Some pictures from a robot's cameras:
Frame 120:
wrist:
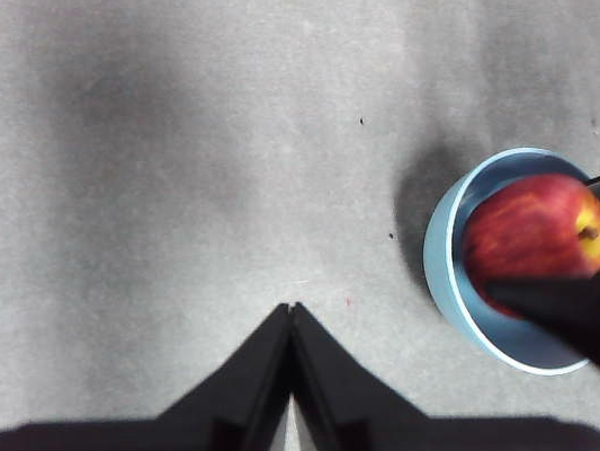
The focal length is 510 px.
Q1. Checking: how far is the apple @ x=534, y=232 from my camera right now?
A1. Roughly 247 mm.

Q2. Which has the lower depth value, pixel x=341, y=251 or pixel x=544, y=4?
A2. Pretty sure it's pixel x=341, y=251.

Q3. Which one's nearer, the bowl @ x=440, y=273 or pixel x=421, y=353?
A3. The bowl @ x=440, y=273 is closer to the camera.

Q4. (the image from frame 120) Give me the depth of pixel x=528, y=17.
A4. That's 370 mm.

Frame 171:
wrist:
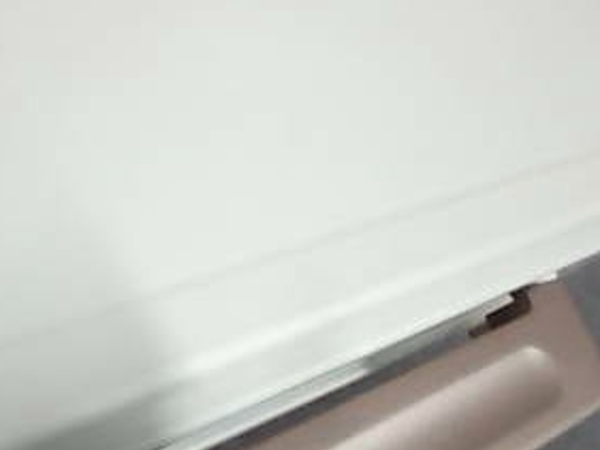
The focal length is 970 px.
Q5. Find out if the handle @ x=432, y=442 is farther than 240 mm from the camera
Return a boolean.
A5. False

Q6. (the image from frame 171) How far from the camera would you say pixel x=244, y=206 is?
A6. About 139 mm from the camera.

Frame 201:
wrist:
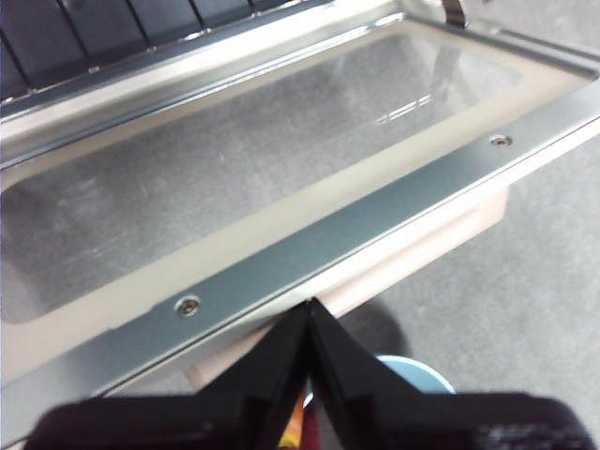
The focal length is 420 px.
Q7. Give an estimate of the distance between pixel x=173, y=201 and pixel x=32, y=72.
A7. I get 136 mm.

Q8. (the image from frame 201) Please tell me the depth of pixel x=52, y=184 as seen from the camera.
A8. Pixel x=52, y=184 sits about 207 mm away.

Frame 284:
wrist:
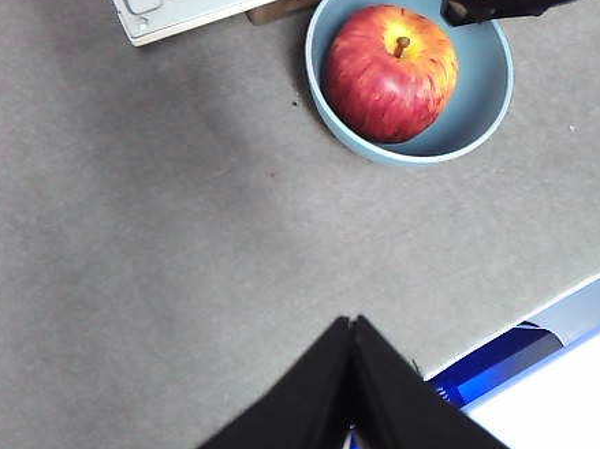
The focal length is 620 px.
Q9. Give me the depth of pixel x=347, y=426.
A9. Maybe 114 mm.

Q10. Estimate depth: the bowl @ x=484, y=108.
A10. The bowl @ x=484, y=108 sits about 348 mm away.

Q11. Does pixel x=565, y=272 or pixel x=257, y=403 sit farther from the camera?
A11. It's pixel x=565, y=272.

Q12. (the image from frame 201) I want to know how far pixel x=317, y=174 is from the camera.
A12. About 172 mm from the camera.

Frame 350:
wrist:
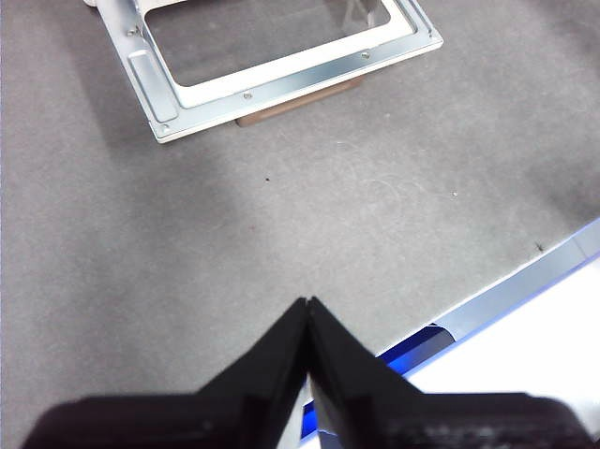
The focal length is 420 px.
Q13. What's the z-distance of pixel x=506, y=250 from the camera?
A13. 406 mm, roughly.

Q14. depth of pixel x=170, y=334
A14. About 339 mm.

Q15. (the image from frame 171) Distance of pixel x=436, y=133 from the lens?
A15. I'd estimate 164 mm.

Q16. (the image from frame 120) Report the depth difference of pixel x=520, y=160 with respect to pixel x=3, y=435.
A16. By about 230 mm.

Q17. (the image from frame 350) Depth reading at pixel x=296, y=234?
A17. About 379 mm from the camera.

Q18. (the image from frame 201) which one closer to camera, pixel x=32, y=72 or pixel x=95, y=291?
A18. Pixel x=95, y=291, I think.

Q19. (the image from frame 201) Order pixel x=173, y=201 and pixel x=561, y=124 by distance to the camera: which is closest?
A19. Closer: pixel x=561, y=124

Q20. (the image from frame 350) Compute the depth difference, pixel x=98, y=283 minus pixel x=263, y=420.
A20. It's 274 mm farther away.

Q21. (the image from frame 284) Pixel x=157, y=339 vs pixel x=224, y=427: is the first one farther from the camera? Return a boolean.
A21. True

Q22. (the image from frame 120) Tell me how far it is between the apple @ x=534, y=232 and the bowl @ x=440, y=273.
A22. Close to 48 mm.

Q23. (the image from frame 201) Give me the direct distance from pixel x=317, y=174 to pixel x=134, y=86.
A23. Close to 142 mm.

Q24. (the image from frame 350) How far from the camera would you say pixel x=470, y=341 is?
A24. Close to 382 mm.

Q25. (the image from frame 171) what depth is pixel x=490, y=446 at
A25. I'd say 162 mm.

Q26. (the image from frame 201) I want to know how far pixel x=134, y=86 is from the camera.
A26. Somewhere near 247 mm.

